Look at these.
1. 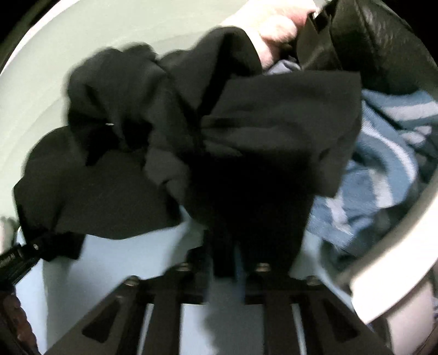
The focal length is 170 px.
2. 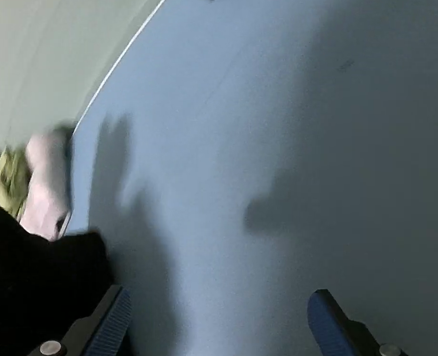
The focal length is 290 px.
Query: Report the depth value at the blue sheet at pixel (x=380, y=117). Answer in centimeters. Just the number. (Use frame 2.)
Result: 13.8
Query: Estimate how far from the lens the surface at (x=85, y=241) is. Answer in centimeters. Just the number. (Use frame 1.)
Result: 14.6
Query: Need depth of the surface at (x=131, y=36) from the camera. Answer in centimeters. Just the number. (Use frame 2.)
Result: 47.0
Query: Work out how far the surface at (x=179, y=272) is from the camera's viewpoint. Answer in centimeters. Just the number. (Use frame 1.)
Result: 7.0
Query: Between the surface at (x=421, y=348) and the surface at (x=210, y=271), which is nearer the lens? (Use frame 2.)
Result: surface at (x=421, y=348)
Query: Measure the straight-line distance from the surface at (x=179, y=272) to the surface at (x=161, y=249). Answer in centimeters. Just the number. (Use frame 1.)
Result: 7.0
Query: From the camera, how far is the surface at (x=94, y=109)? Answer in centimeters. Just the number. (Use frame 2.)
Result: 53.9
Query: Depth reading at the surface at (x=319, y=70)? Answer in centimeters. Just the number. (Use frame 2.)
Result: 17.5
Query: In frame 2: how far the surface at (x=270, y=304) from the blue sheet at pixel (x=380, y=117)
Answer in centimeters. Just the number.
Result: 12.5
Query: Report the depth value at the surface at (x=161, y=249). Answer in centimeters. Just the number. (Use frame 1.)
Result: 13.1
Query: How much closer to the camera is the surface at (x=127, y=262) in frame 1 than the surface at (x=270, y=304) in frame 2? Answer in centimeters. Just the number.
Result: 3.5
